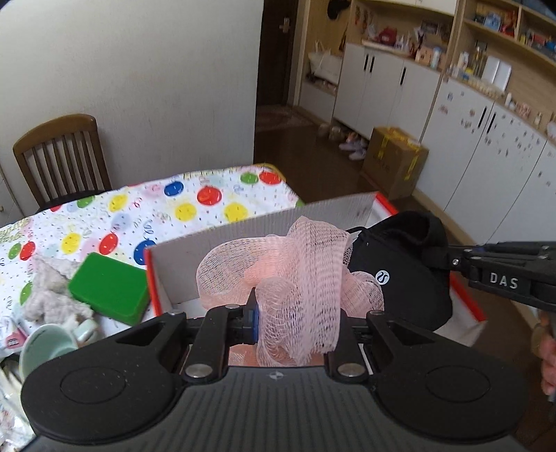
[request] Camera-to-point at (x=352, y=38) range (cm)?
[reply] Approx. 173.4 cm
[request] Camera-to-point at (x=81, y=143) range (cm)?
[reply] Approx. 77.6 cm
[request] Camera-to-point at (x=144, y=99) range (cm)?
[reply] Approx. 85.0 cm
[request] Camera-to-point at (x=382, y=61) range (cm)?
[reply] Approx. 154.3 cm
[request] Camera-to-point at (x=200, y=21) range (cm)?
[reply] Approx. 72.7 cm
